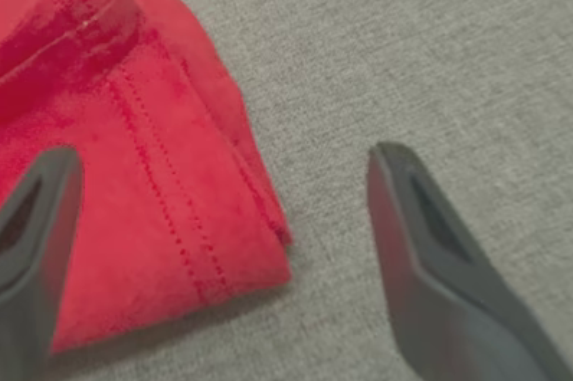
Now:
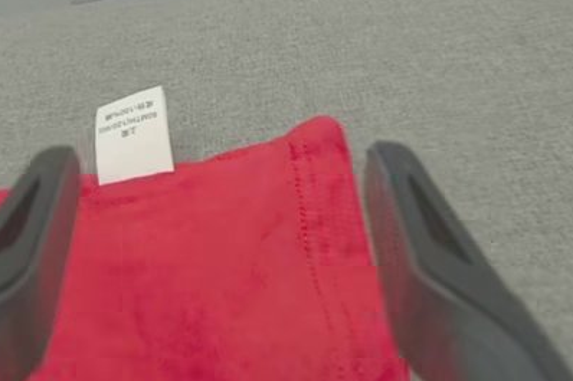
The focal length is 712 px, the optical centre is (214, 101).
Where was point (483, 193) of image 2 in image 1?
out of view
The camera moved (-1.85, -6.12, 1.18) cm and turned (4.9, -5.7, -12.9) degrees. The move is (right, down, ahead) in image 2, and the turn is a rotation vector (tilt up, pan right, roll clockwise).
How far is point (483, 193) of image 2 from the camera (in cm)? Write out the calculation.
Match in image 1: out of view, so can't triangulate
Depth: about 22.0 cm
